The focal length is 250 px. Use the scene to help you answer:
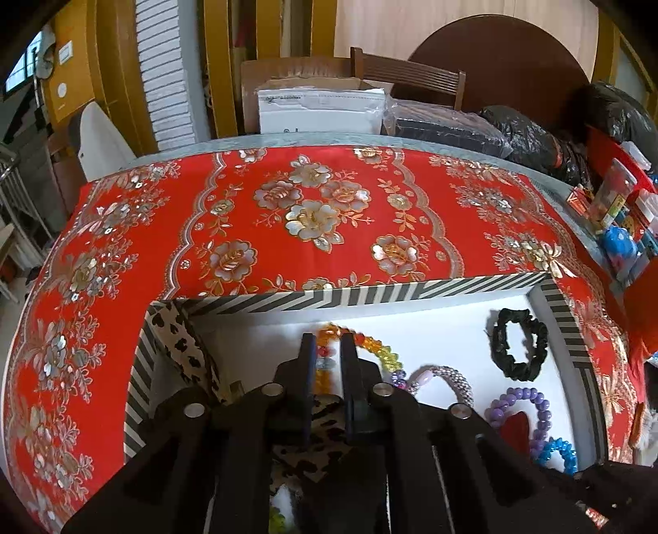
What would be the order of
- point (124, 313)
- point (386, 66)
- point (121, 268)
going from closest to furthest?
1. point (124, 313)
2. point (121, 268)
3. point (386, 66)

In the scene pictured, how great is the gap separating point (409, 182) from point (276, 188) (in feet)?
0.556

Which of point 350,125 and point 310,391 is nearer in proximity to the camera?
point 310,391

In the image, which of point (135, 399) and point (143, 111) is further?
point (143, 111)

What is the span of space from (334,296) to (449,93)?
84.9cm

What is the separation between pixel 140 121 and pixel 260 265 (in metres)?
0.974

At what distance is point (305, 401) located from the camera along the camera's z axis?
0.257ft

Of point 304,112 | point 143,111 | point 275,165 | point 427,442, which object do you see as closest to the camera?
point 427,442

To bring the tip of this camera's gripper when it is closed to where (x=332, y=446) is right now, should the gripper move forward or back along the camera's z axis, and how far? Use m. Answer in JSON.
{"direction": "back", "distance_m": 0.041}

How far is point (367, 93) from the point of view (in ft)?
1.288

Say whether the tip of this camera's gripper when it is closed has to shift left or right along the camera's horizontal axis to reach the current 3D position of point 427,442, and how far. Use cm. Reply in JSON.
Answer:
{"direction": "right", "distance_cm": 2.7}

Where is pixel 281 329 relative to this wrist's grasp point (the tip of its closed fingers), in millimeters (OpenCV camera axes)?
(-32, 1, 37)

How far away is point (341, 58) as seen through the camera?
562mm

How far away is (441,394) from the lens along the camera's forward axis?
14.4 centimetres

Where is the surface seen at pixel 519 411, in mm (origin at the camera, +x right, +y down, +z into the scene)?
(143, 103, 130)

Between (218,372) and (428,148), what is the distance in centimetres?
45.4

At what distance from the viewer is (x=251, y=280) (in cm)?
19.8

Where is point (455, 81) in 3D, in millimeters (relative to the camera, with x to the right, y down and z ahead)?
(410, -632, 563)

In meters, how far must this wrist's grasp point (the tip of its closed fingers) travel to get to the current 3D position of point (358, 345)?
0.037

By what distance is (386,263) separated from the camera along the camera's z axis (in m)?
0.216

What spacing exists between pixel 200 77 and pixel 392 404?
3.755ft

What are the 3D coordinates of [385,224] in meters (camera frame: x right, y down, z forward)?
(0.056, -0.052, 0.248)

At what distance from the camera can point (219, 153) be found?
320 millimetres

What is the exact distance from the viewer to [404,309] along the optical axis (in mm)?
175

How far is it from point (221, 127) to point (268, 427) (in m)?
0.985

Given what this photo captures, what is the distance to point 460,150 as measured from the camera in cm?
41.5
